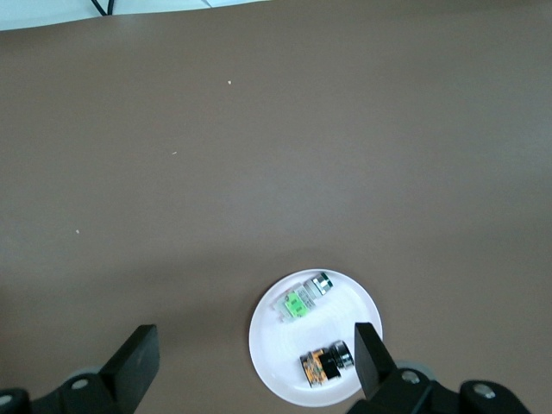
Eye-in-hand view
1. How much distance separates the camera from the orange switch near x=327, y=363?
44.0 centimeters
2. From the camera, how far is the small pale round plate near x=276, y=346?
46.3 centimeters
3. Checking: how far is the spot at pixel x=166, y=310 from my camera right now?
45.4 centimeters
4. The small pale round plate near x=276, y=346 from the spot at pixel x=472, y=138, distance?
42.8 centimeters
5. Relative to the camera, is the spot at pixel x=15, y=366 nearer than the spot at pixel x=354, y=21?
Yes
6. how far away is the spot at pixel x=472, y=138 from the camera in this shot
51.0 centimeters
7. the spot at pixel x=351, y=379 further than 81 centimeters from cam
No
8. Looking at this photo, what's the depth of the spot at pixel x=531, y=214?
51.1 centimeters
